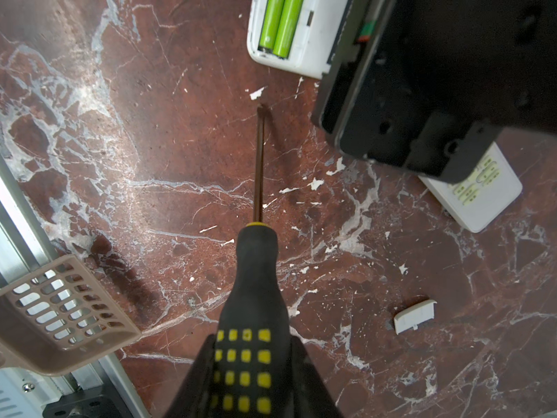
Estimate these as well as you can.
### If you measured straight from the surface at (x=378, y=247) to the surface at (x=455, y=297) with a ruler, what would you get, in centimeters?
14 centimeters.

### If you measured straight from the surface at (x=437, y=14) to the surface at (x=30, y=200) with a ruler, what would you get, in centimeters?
24 centimeters.

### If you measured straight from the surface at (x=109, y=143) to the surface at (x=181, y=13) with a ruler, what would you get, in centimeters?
9 centimeters.

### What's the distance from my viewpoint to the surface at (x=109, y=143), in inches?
6 inches.

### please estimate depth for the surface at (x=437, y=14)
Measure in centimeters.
7 centimeters.

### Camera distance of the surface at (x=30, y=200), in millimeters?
151 millimeters.

